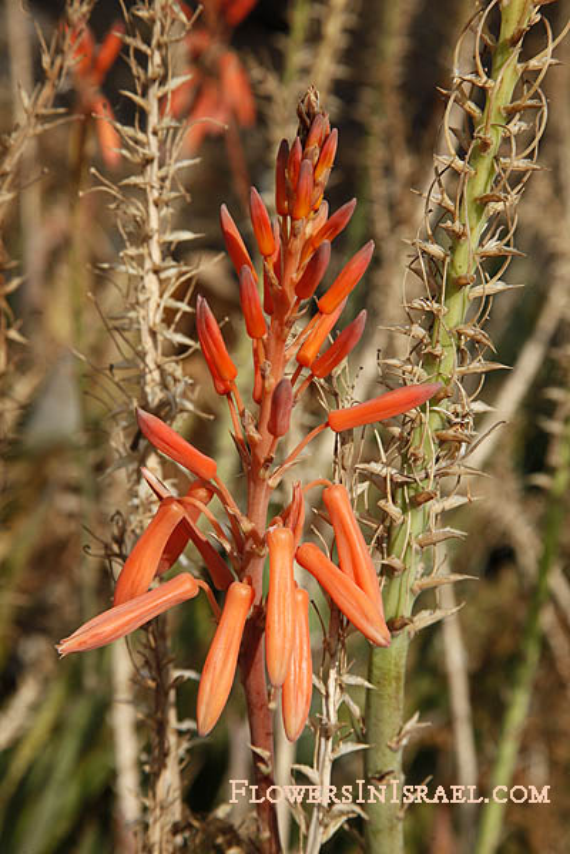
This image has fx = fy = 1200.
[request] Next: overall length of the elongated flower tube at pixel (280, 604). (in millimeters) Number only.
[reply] 31
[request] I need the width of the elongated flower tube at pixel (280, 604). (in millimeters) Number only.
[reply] 5
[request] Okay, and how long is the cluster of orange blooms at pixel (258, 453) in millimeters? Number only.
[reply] 129
